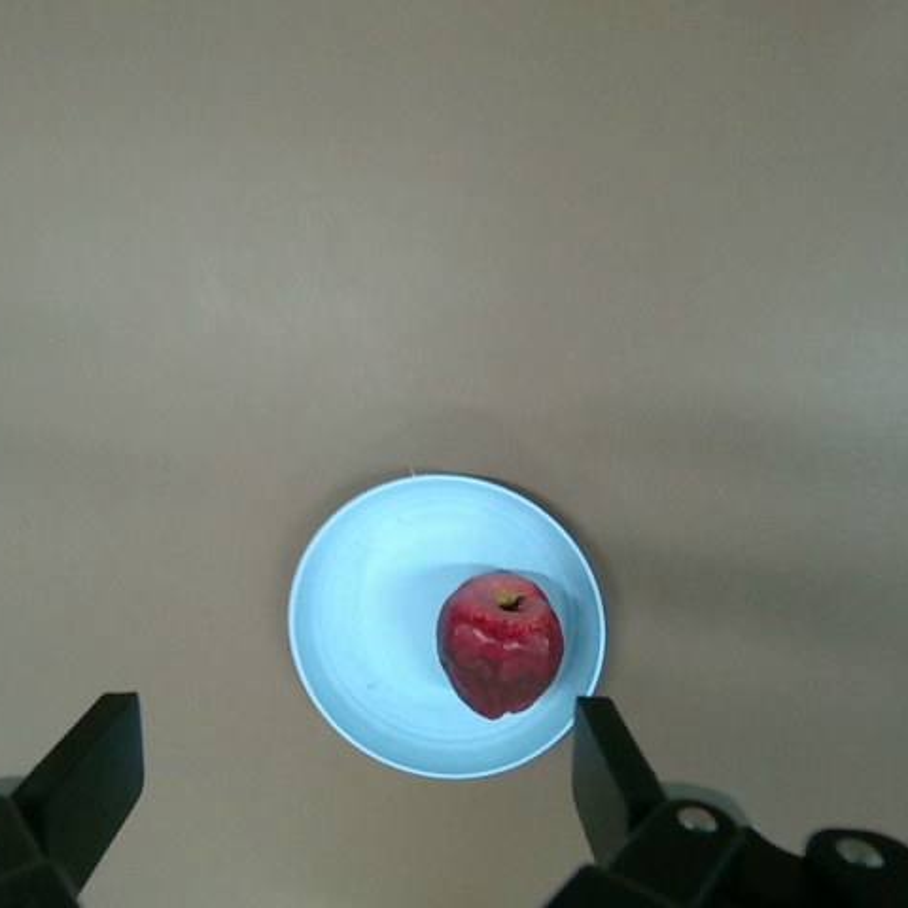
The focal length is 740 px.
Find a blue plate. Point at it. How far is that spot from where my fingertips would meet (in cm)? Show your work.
Where the fingertips would meet: at (357, 739), depth ~ 16.4 cm
Blue plate: at (379, 572), depth ~ 48.1 cm
Forward = object depth - fingertip depth = 48.1 - 16.4 = 31.7 cm
Right of the fingertips ~ -0.5 cm
Down from the fingertips ~ 1.0 cm
Distance = sqrt(forward**2 + right**2 + down**2) = sqrt(31.7**2 + (-0.5)**2 + 1.0**2) = 31.7 cm
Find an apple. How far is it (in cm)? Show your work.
Location: (500, 638)
Opposite edges: (468, 579), (531, 704)
Size in the image = sqrt((531 - 468)**2 + (704 - 579)**2) = 140 px
Actual size ~ 8.1 cm
Distance from the camera = focal length * actual size / size in the image = 740 * 8.1 / 140 = 42.8 cm
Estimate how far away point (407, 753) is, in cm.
48.2
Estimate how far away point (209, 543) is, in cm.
50.1
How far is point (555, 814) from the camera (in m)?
0.488
